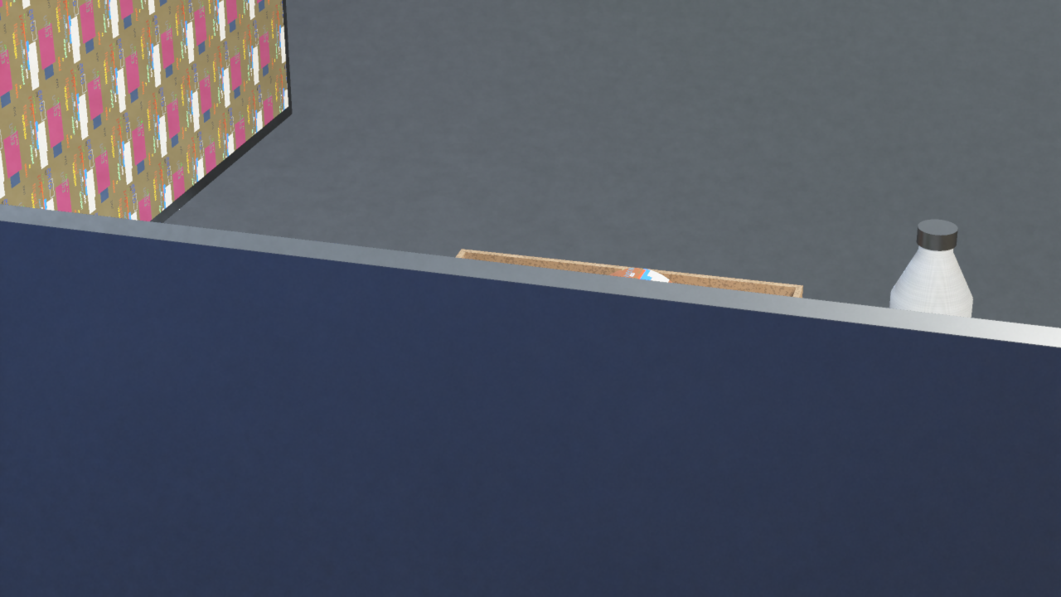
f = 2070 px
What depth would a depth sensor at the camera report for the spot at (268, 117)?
1.9 m.
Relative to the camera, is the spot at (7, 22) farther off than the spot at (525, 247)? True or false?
False.
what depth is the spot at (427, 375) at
1.1 m.
